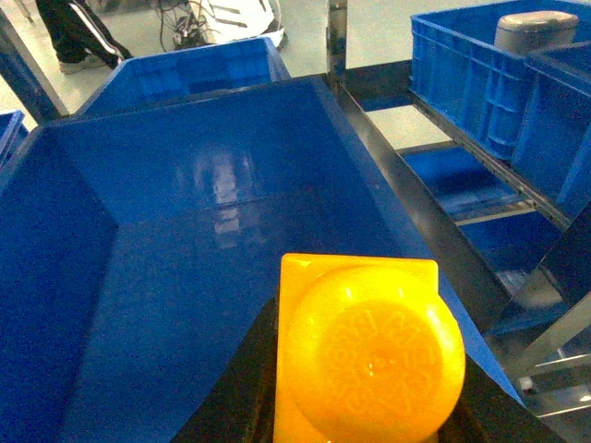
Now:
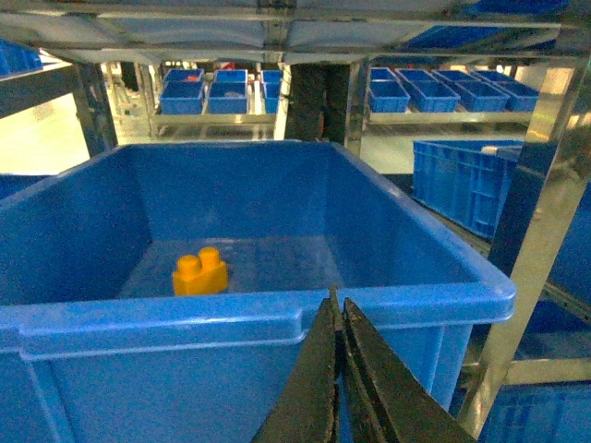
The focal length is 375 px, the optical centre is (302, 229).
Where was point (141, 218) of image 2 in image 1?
[97, 210]
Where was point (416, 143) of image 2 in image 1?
[415, 21]
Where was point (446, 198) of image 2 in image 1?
[454, 101]
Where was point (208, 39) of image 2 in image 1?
out of view
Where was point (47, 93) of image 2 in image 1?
out of view
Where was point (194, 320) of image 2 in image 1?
out of view
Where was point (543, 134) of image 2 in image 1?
out of view
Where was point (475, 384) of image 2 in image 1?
hidden
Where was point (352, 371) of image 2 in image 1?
on the gripper
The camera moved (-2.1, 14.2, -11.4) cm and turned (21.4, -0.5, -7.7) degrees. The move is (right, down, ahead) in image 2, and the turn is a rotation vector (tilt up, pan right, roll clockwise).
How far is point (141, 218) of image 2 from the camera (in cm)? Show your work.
In image 1: (97, 210)
Lens distortion: small
Corrected for the turn = (97, 210) rotated by (-21.4, 0.5, 7.7) degrees = (88, 325)
Shift in y = 325 - 218 = 107 px
Pixels from centre = 325 - 229 = 96 px
Depth = (focal length * move down - pixels from centre * move ahead) / shift = (375 * 14.2 - 96 * (-11.4)) / 107 = (5325 - (-1094.4)) / 107 = 6419.4 / 107 = 60.0 cm
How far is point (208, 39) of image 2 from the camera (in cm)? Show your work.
In image 1: out of view, so can't triangulate
Depth: about 60.0 cm
